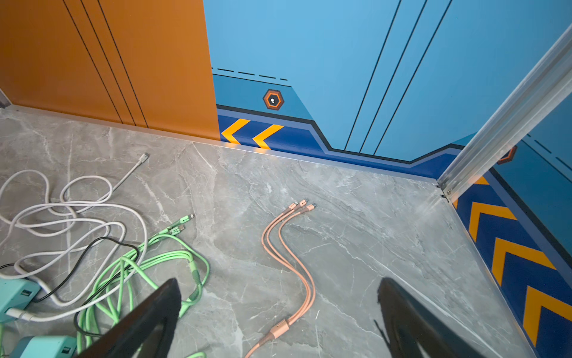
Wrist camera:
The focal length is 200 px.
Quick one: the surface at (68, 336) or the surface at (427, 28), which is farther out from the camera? the surface at (427, 28)
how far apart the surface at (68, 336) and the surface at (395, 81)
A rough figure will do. 585 mm
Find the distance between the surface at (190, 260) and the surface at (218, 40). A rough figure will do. 366 mm
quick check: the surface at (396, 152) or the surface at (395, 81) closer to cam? the surface at (395, 81)
